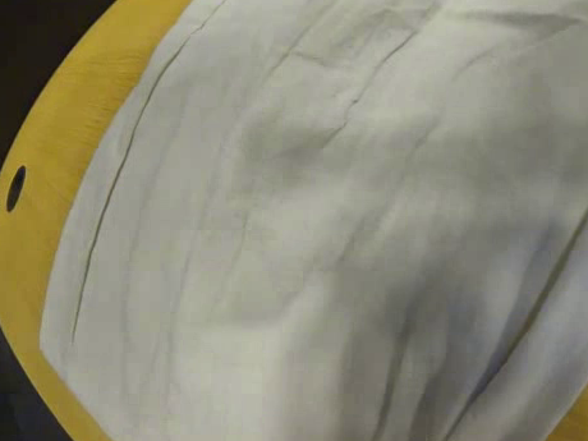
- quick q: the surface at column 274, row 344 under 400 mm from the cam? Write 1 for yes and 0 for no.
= 1
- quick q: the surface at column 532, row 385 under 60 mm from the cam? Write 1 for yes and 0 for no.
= 0
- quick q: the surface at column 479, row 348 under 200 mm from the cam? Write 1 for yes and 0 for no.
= 1
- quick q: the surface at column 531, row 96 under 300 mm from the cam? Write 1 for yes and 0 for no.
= 1
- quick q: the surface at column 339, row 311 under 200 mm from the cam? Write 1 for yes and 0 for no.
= 1
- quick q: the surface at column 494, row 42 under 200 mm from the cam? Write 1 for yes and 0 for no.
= 1
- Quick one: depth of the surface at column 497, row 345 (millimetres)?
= 111
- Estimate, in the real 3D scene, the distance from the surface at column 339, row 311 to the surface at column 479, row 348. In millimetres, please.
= 52
